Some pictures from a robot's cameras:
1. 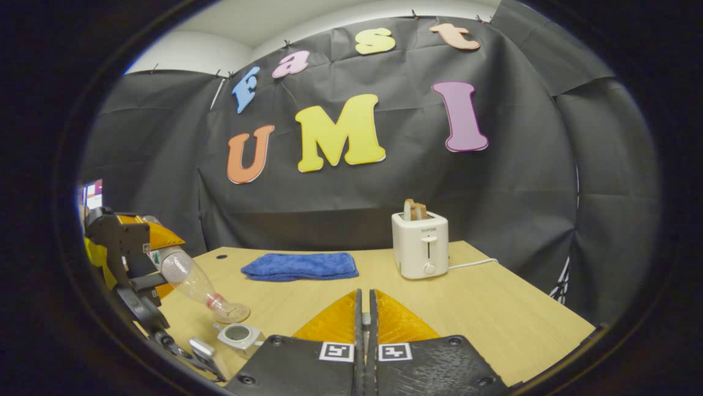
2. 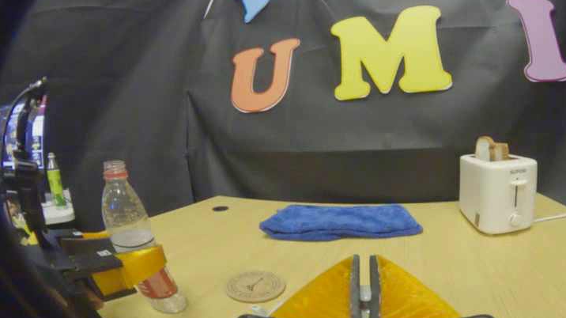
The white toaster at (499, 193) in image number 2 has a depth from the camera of 12.7 inches.
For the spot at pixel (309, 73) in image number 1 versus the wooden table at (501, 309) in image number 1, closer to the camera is the wooden table at (501, 309) in image number 1.
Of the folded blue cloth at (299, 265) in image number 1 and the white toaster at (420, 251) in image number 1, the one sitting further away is the folded blue cloth.
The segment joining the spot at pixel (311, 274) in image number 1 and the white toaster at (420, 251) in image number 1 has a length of 12.2 inches.
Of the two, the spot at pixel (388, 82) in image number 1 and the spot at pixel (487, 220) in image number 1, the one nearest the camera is the spot at pixel (487, 220) in image number 1.
